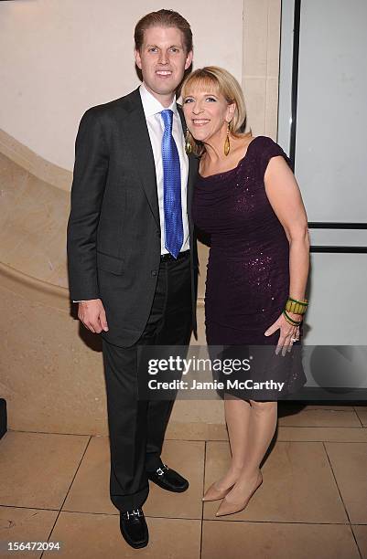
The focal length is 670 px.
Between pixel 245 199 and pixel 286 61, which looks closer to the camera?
pixel 245 199

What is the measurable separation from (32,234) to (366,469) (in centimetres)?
197

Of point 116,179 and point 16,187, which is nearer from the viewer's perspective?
point 116,179

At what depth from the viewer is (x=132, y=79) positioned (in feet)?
10.4

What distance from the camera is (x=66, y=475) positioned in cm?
308

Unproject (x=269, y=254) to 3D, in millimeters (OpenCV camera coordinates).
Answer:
(327, -96, 2541)

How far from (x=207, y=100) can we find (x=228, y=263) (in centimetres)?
62

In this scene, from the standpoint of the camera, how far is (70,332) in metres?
3.31

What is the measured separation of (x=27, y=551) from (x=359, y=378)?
2051mm

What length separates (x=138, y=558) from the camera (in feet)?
8.36

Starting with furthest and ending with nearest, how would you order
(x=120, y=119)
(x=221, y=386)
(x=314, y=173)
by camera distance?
1. (x=314, y=173)
2. (x=221, y=386)
3. (x=120, y=119)

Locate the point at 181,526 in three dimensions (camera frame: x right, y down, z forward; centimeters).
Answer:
(-1, 101, 273)

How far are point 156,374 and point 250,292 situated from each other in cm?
63

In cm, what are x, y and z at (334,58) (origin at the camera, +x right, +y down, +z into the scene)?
(74, -109, 327)

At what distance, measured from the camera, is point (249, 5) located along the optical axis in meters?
3.06

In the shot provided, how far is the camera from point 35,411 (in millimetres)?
3408

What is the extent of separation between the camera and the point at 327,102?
3.33 metres

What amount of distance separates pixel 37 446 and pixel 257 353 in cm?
132

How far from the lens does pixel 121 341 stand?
8.45 feet

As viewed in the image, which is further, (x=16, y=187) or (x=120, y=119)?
(x=16, y=187)

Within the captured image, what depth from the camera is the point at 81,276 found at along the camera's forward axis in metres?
2.48

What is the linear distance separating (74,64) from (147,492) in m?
1.99

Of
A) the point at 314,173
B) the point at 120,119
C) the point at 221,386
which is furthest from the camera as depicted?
the point at 314,173
